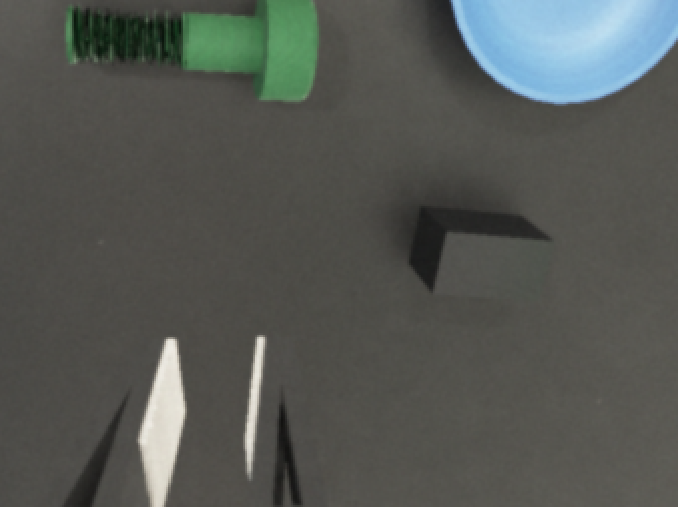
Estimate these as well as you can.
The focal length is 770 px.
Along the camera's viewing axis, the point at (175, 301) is 322 millimetres out.
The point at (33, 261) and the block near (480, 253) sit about 177 millimetres from each other.
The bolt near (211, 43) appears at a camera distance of 256 millimetres.
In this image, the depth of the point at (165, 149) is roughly 296 millimetres.
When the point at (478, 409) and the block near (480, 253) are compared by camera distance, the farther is the point at (478, 409).
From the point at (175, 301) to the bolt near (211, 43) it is 115 millimetres.
